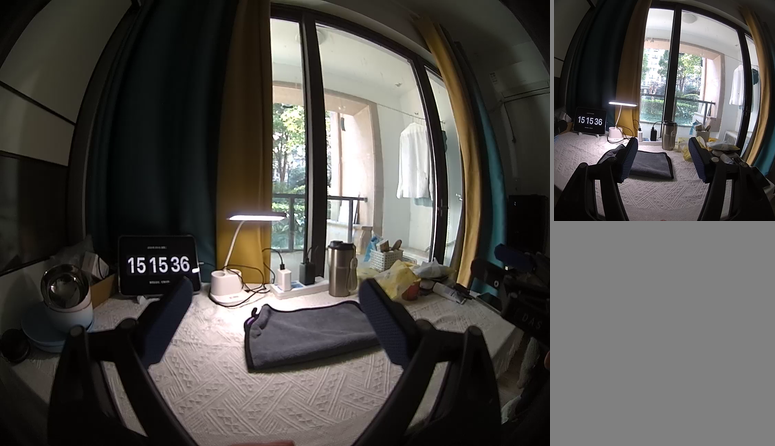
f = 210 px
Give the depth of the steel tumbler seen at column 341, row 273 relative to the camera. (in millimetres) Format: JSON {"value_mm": 576}
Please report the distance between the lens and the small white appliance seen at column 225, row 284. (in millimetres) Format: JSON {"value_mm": 566}
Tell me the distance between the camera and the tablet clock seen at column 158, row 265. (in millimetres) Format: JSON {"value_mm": 533}
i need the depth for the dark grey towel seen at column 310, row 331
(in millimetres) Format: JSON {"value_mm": 386}
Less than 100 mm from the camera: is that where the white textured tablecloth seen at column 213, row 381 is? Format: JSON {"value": false}
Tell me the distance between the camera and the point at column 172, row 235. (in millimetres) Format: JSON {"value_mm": 617}
